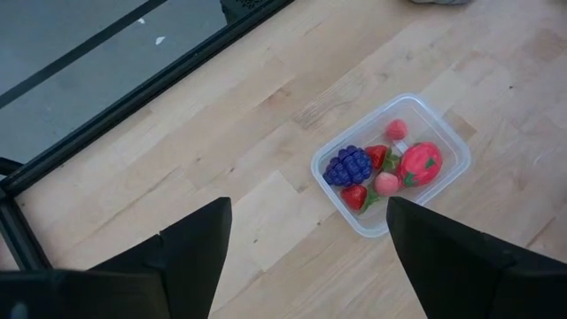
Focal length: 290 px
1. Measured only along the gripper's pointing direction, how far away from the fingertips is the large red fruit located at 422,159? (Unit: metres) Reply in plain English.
The approach depth from the fingertips to the large red fruit located at 422,159 is about 0.229 metres.
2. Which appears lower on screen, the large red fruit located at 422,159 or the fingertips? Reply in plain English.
In the photo, the fingertips appear lower than the large red fruit located at 422,159.
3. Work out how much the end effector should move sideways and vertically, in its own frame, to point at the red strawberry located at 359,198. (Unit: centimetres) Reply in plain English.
Aligning the claw with the red strawberry located at 359,198 in the gripper frame takes 8.0 centimetres to the right and 10.8 centimetres down.
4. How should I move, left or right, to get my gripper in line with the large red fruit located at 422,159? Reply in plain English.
Compared with the jaws, the large red fruit located at 422,159 is off to the right.
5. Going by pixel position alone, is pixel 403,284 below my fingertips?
Yes.
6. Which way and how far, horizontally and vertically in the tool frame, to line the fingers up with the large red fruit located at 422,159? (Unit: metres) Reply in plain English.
To line the gripper up with the large red fruit located at 422,159 in its own frame, it should move 0.153 metres to the right and 0.060 metres down.
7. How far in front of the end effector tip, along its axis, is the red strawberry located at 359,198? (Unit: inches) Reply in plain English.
The approach depth from the fingertips to the red strawberry located at 359,198 is about 8.8 inches.
